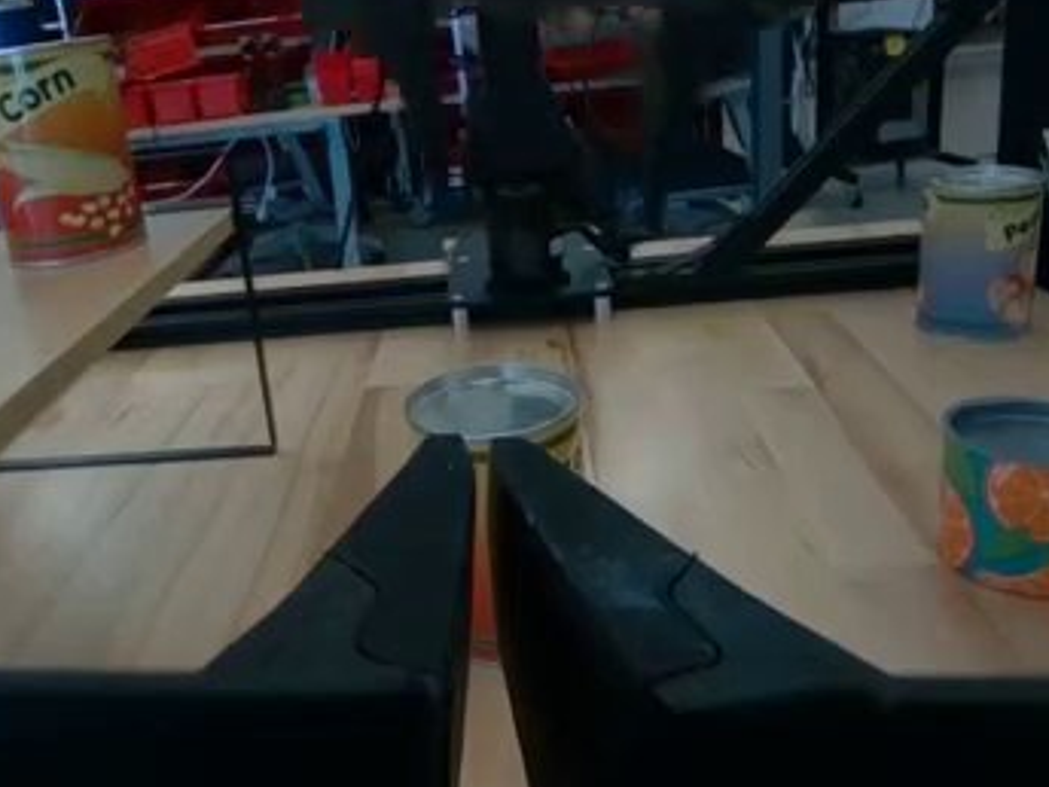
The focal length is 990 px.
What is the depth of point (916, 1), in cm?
473.4
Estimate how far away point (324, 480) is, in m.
0.55
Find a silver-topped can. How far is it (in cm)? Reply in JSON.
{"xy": [986, 199], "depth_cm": 60.3}
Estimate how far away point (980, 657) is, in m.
0.36
